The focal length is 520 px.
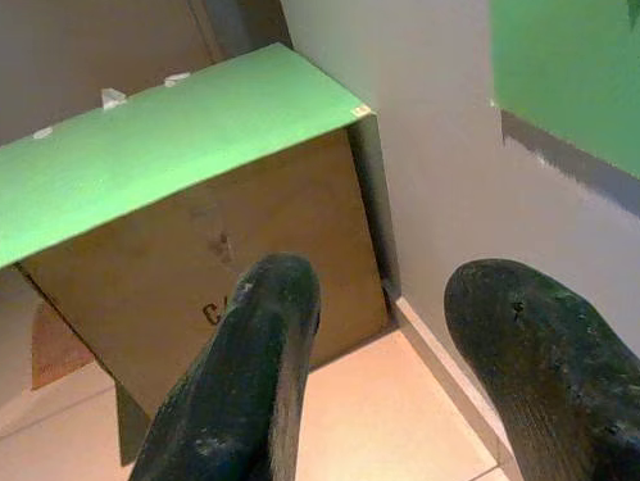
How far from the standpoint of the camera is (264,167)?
2.440ft

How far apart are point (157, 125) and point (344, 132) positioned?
1.131ft

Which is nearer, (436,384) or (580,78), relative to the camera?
(580,78)

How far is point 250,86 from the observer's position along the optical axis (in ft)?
2.995

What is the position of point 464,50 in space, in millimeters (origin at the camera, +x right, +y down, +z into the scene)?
(122, -160, 432)

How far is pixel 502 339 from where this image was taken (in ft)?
0.263

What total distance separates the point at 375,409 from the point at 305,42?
2.180ft

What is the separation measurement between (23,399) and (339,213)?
34.69 inches

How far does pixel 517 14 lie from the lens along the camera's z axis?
0.335 metres

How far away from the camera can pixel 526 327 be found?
72mm

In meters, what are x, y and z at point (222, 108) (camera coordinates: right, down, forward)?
(-0.161, -0.218, 0.873)

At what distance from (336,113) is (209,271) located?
12.30 inches

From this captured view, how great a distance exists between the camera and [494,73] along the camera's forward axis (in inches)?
15.36

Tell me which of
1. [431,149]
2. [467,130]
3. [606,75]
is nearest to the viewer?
[606,75]

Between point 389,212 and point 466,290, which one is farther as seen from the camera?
point 389,212

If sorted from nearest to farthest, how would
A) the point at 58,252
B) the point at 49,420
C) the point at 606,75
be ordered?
the point at 606,75 < the point at 58,252 < the point at 49,420

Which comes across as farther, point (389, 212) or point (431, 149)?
point (389, 212)

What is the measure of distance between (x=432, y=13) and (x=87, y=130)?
2.397 feet

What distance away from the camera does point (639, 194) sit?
0.300 metres

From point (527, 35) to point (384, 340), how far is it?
0.773 metres

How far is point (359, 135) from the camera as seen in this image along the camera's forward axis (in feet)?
2.670

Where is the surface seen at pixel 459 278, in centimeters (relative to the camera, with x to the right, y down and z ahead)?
(2.6, 0.7, 9.6)

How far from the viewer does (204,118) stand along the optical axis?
863 millimetres
